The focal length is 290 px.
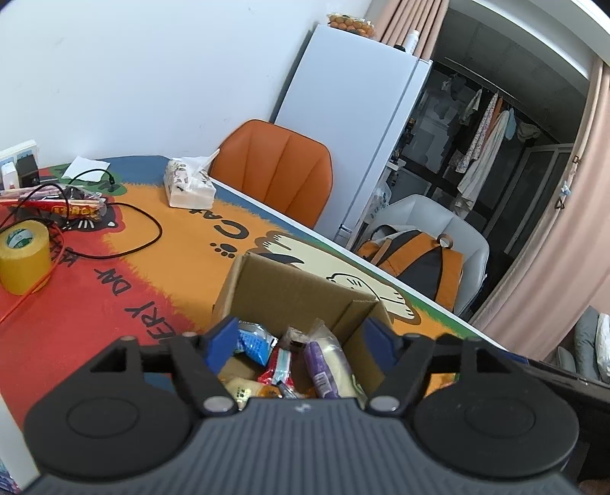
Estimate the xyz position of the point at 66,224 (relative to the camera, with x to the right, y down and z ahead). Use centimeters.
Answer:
(-35.2, -4.3, 31.5)

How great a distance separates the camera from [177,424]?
0.049 m

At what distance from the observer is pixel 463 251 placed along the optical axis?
0.896 m

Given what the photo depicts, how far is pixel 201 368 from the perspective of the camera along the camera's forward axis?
0.243 feet

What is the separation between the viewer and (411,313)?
512 mm

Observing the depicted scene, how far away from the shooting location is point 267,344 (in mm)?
268

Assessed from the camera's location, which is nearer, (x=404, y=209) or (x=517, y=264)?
(x=404, y=209)

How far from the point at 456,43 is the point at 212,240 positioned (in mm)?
2863

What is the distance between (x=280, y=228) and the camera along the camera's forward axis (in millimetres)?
603

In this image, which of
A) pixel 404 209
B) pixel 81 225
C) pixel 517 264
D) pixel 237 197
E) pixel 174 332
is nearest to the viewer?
pixel 174 332

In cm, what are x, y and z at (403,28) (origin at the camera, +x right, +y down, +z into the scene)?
(58.4, -130.3, 117.4)

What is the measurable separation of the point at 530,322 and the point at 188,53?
224.4cm

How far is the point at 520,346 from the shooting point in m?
1.464

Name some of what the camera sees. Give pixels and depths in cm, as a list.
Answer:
- blue packet (256,343): 26.0 cm
- open cardboard box (290,289): 27.6 cm

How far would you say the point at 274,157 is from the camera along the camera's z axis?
3.604 feet

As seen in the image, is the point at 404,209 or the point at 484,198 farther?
the point at 484,198

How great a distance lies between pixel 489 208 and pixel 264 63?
3.016 m

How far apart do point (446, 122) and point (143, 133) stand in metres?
3.290
